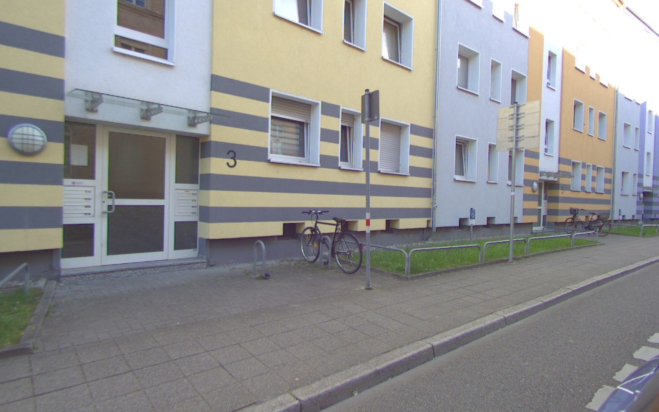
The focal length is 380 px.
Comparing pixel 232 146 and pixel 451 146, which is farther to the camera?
pixel 451 146

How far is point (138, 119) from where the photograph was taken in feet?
19.0

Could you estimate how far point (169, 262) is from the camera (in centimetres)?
620

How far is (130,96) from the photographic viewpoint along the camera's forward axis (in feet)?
18.6

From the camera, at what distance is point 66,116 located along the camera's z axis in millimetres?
5412

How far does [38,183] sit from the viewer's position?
4.91 metres

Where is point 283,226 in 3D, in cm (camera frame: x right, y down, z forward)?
(-94, 40, 761)

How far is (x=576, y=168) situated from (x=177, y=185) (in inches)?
746

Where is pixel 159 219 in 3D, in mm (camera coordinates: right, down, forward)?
(-2891, 219, 6364)

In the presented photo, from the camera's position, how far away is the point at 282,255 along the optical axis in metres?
7.73

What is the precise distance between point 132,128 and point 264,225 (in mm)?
2767

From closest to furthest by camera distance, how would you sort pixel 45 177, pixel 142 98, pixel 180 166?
1. pixel 45 177
2. pixel 142 98
3. pixel 180 166

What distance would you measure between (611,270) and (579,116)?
13252 millimetres

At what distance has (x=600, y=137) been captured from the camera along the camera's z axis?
760 inches

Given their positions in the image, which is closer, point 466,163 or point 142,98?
point 142,98

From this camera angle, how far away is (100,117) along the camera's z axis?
17.8 ft

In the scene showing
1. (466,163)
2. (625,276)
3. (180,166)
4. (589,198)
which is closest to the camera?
(180,166)

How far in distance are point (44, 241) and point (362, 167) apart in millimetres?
6173

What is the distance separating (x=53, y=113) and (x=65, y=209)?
4.40 feet

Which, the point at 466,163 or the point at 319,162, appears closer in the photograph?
the point at 319,162

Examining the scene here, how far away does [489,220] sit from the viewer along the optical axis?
13.5 m

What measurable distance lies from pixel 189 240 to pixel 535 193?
13.5 metres

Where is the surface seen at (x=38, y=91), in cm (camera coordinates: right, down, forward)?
(-381, -144, 487)
